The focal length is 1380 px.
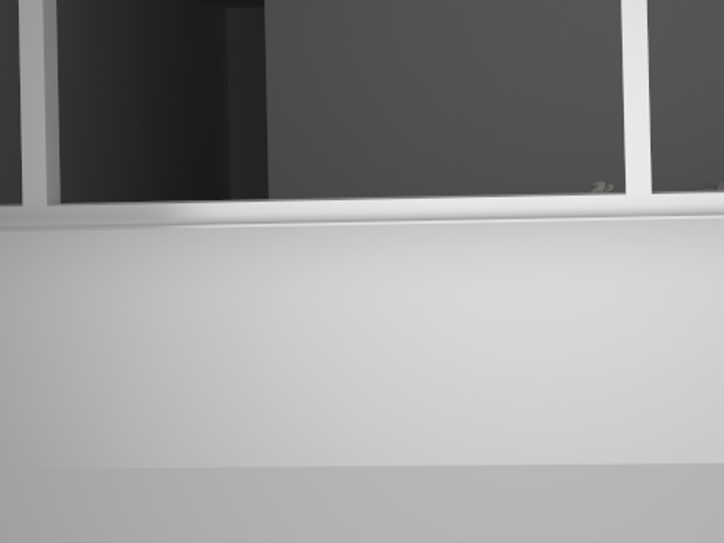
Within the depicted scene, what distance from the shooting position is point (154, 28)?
12.1 m

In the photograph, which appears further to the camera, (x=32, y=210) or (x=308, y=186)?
(x=308, y=186)

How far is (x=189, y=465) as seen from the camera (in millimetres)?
4970

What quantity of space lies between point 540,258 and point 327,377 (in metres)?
0.84

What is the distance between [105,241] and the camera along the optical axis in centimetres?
493

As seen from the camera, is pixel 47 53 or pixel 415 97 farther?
pixel 415 97

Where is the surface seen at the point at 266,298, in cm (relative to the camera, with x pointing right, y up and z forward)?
(-32, -9, 485)

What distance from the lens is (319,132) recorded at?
33.5ft

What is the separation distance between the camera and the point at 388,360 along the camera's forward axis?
4802 millimetres

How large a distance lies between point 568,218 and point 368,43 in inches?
235

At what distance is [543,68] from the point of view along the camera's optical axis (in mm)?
9862

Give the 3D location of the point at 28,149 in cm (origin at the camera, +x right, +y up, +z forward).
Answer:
(-107, 40, 460)

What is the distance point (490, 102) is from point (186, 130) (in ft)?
13.1

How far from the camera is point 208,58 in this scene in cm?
1369

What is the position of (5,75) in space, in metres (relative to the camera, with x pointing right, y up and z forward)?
(-2.32, 1.28, 9.23)

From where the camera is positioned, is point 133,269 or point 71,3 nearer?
point 133,269

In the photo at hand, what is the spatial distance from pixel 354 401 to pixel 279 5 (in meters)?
5.85

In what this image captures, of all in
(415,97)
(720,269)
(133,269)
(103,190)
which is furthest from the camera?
(103,190)

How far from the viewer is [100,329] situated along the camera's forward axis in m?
4.97

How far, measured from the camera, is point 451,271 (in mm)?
4728

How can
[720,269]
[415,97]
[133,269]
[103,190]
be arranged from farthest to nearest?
[103,190], [415,97], [133,269], [720,269]

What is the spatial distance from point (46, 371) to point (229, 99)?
962cm

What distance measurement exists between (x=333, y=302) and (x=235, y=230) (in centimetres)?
42
